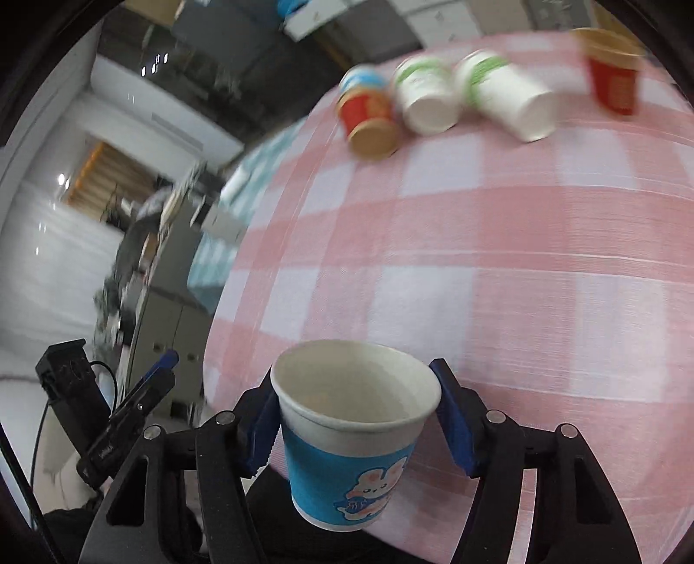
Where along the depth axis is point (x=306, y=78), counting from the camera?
Depth: 132.3 centimeters.
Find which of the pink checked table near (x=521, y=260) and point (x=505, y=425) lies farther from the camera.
Looks like the pink checked table near (x=521, y=260).
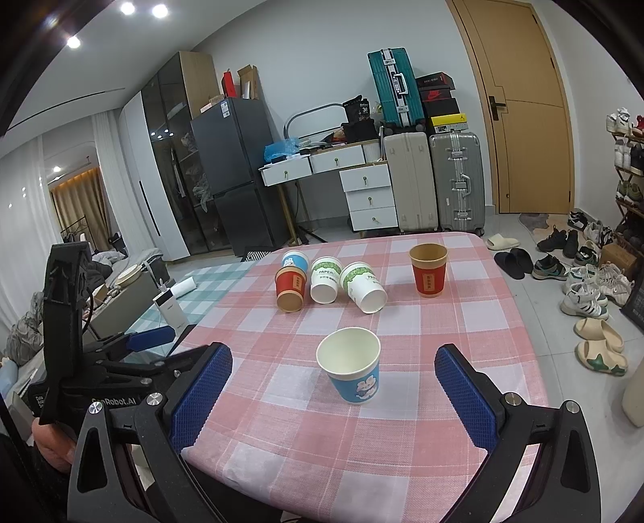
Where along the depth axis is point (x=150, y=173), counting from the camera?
Depth: 218.0 centimeters.
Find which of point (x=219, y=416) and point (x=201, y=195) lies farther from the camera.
Looks like point (x=201, y=195).
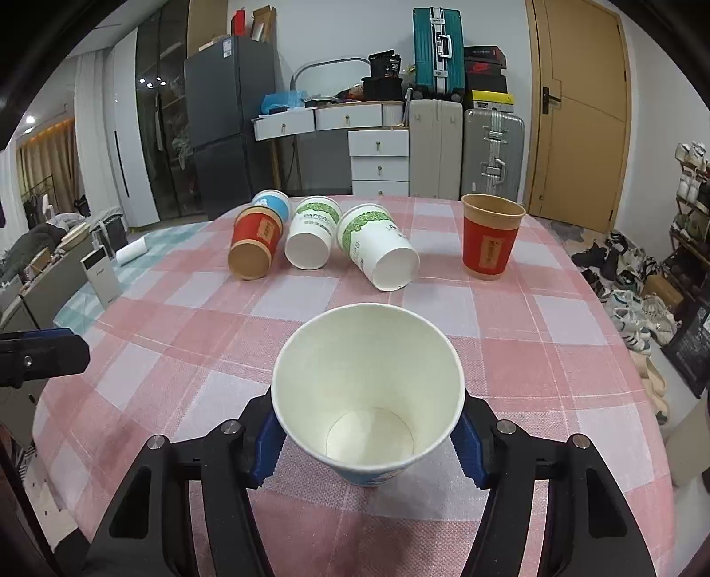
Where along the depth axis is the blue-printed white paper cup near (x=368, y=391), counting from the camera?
Depth: 14.8 centimeters.
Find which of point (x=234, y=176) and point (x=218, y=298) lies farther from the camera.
Looks like point (x=234, y=176).
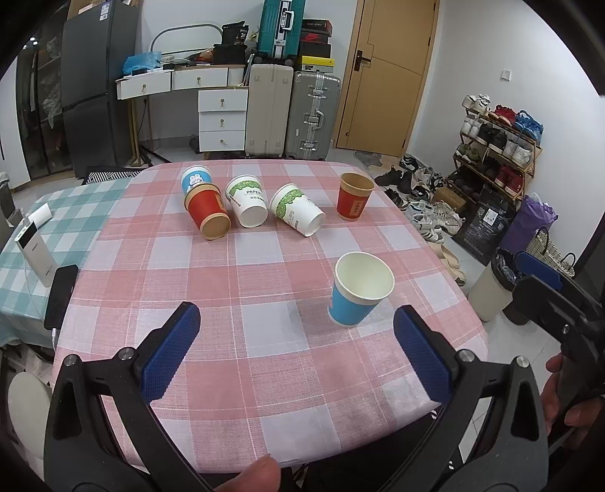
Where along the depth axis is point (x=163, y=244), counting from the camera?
Depth: 36.1 centimeters.
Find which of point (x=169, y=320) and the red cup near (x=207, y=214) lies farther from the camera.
Looks like the red cup near (x=207, y=214).
